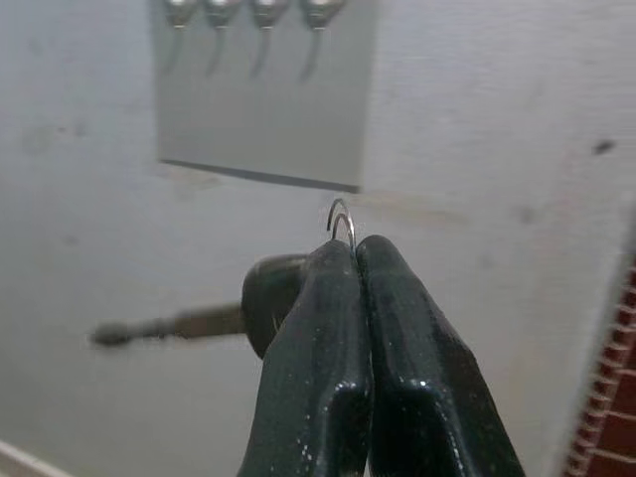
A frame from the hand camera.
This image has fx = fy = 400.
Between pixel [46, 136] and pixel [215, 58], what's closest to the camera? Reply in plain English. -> Comparing how far pixel [46, 136] and pixel [215, 58] are from the camera, the nearer is pixel [215, 58].
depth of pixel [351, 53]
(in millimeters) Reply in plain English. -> Looking through the camera, pixel [351, 53] is about 431 millimeters away.
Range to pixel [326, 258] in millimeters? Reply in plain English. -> The camera is separated from pixel [326, 258] by 83 millimeters.
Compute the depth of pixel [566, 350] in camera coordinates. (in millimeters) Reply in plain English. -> From where the picture was taken, pixel [566, 350] is about 442 millimeters away.
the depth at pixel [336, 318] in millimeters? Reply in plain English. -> The distance from the camera to pixel [336, 318] is 65 millimeters.
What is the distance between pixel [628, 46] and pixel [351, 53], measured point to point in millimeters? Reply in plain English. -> The estimated distance from pixel [351, 53] to pixel [628, 46] is 251 millimeters.
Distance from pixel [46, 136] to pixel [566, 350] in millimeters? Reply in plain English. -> Straight-line distance, pixel [566, 350] to pixel [46, 136]: 785 millimeters.
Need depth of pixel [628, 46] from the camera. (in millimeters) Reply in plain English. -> From where the picture was taken, pixel [628, 46] is about 352 millimeters away.
